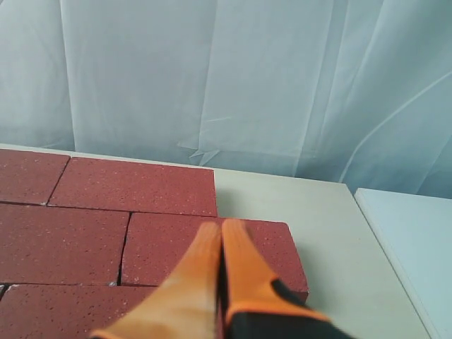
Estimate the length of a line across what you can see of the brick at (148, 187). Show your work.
Physical size ~ 23.2 cm
Edge pixels: (59, 181), (214, 192)
Size in pixels = sqrt((214 - 59)**2 + (192 - 181)**2) = 155 px
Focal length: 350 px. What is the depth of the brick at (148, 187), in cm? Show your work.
Depth = focal length * physical size / size in pixels = 350 * 23.2 / 155 = 52.4 cm
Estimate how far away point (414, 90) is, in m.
0.67
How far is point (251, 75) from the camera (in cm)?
63.7
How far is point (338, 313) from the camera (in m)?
0.48
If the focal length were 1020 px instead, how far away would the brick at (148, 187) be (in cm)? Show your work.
Depth = focal length * physical size / size in pixels = 1020 * 23.2 / 155 = 152.7 cm
